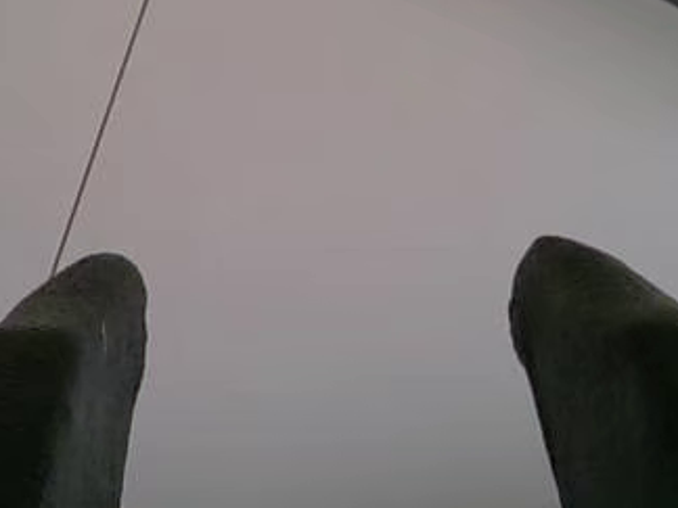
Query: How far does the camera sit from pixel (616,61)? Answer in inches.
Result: 12.8 inches
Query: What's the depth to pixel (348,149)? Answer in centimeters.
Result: 38.4 centimeters
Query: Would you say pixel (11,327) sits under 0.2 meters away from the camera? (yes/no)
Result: yes
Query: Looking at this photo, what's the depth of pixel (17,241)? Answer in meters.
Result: 0.478 meters
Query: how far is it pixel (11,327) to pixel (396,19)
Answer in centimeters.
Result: 27.7 centimeters
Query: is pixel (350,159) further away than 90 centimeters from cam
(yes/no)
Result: no
